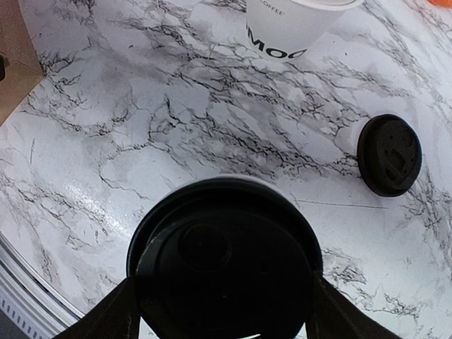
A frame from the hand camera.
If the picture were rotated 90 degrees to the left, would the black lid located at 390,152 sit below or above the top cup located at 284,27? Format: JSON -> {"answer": "above"}
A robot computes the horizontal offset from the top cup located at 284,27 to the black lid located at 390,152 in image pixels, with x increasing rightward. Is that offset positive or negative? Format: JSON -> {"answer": "positive"}
